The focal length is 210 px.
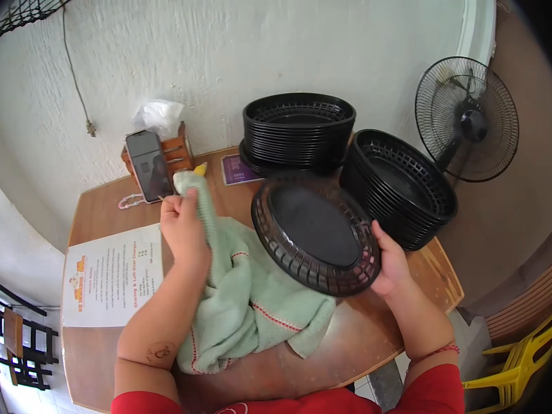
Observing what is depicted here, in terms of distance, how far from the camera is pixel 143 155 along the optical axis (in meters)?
0.367

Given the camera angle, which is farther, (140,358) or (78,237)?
(78,237)

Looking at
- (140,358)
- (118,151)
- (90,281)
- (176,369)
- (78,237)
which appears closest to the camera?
(140,358)

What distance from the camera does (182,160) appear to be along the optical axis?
1.426ft

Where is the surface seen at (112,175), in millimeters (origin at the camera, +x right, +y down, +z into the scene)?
(-460, -92, 463)

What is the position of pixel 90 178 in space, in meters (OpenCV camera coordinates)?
(-0.532, -0.086, 0.434)

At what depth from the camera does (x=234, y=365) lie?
25.1cm

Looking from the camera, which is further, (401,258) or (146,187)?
(146,187)

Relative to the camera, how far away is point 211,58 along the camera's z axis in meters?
0.350

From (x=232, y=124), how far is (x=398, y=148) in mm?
394

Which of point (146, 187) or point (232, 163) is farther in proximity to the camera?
point (232, 163)

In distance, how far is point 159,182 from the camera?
407 mm

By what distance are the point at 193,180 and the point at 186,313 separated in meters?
0.185

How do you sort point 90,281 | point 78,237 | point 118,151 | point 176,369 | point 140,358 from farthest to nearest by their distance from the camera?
point 118,151 → point 78,237 → point 90,281 → point 176,369 → point 140,358

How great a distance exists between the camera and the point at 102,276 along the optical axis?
30.8 centimetres

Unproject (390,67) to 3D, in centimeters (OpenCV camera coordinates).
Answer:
(35.9, -42.4, 47.1)

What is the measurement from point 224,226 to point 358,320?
0.284m

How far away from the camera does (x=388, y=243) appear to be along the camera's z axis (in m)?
0.259

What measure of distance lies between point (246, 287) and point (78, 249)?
0.429 m

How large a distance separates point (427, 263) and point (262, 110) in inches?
19.61

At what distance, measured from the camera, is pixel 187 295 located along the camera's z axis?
9.18 inches

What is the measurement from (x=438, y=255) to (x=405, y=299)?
0.223m

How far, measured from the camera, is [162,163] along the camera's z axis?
1.274 ft
